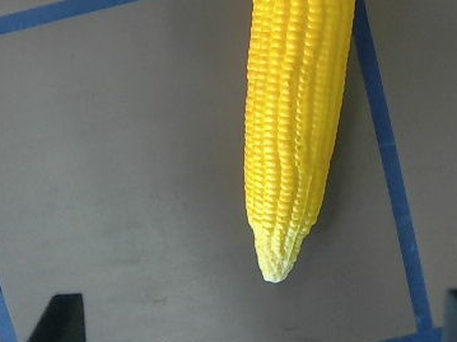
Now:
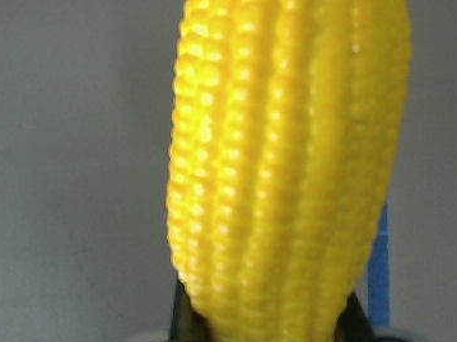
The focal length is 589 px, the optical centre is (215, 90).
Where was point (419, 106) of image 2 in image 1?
[400, 45]
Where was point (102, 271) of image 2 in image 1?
[192, 196]
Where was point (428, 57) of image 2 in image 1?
[399, 9]
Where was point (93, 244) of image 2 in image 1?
[183, 178]
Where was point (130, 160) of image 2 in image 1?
[199, 114]
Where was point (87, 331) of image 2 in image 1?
[187, 241]
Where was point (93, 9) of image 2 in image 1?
[159, 14]
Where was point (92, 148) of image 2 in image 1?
[172, 109]
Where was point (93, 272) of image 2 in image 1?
[186, 198]
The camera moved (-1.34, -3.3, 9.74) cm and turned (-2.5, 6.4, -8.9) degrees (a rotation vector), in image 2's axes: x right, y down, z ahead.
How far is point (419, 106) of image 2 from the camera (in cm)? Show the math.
Match in image 1: (400, 45)
Lens distortion: small
Corrected for the turn = (400, 45) rotated by (2.5, -6.4, 8.9) degrees = (337, 44)
Shift in x = 337 − 419 = -82 px
Pixels from centre = 337 − 215 = 122 px
Depth = (focal length × move right − pixels from centre × move ahead) / shift = (589 × (-1.34) − 122 × 9.74) / (-82) = (-789.26 − 1188.28) / (-82) = -1977.54 / (-82) = 24.1 cm
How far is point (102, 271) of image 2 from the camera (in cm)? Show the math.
Match in image 1: (192, 196)
Lens distortion: small
Corrected for the turn = (192, 196) rotated by (2.5, -6.4, 8.9) degrees = (112, 161)
Shift in y = 161 − 271 = -110 px
Pixels from centre = 161 − 90 = 71 px
Depth = (focal length × move down − pixels from centre × move ahead) / shift = (589 × (-3.3) − 71 × 9.74) / (-110) = (-1943.7 − 691.54) / (-110) = -2635.24 / (-110) = 24.0 cm
